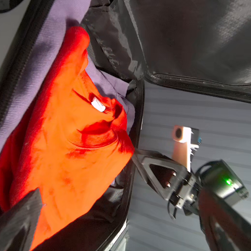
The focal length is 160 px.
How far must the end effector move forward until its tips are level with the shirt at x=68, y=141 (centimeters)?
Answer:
11.5 cm
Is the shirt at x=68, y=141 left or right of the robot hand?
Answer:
Left
